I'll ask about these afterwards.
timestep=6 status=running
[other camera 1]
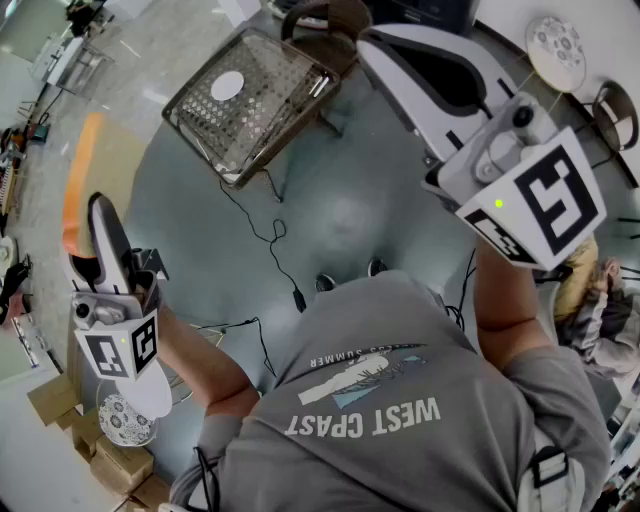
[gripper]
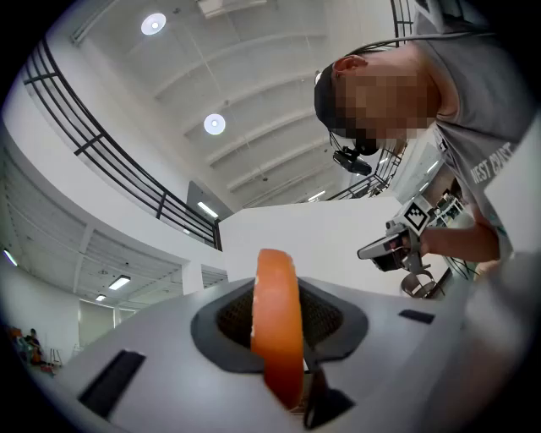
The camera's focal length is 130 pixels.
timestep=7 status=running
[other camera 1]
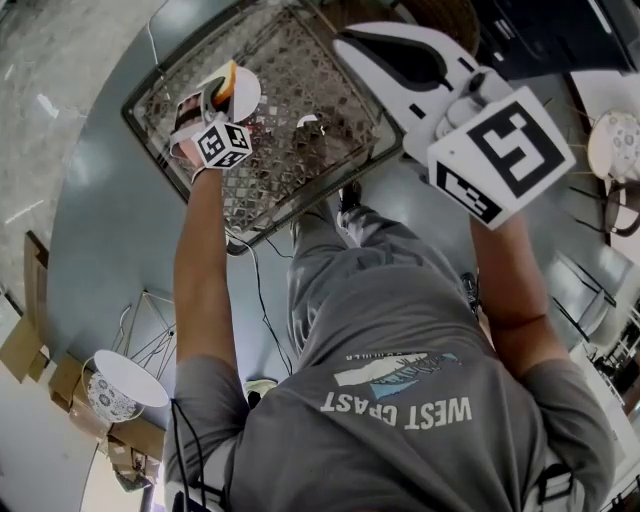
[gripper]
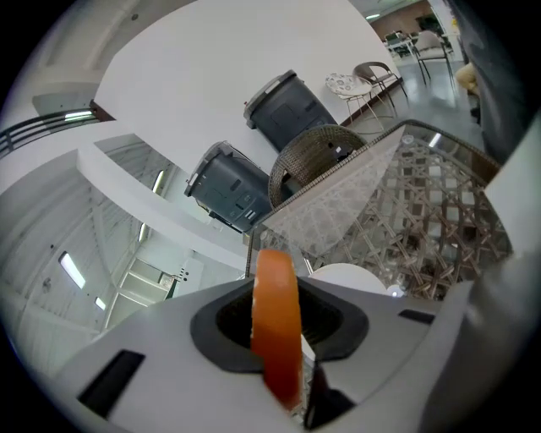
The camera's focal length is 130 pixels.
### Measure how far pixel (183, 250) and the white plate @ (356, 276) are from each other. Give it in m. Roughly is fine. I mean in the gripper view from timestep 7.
6.6 m

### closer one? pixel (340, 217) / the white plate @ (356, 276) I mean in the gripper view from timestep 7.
The white plate @ (356, 276)

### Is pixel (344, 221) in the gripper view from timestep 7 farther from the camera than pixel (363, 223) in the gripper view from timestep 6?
No

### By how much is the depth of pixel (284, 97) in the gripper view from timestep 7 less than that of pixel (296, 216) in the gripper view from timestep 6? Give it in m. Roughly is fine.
1.9 m

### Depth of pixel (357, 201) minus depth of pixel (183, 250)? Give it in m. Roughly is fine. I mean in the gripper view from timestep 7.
-4.8 m

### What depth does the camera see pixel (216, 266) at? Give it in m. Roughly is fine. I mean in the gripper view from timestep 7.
3.1 m

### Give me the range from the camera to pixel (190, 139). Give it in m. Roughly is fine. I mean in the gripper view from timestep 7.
1.4 m

